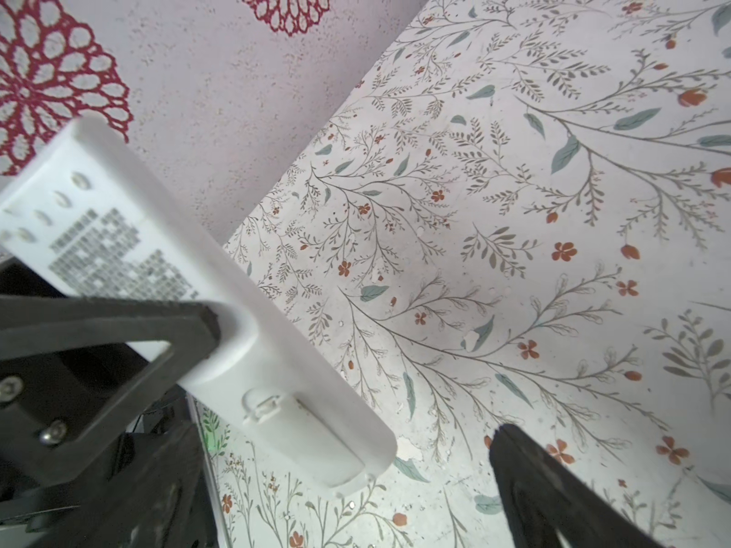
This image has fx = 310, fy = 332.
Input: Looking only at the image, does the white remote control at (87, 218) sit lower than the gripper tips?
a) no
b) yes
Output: a)
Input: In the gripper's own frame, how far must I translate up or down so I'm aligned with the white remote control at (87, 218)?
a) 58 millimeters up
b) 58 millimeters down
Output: a)
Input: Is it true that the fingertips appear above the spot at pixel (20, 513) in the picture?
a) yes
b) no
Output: a)
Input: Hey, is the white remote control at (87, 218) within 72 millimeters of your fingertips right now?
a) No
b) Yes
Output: a)
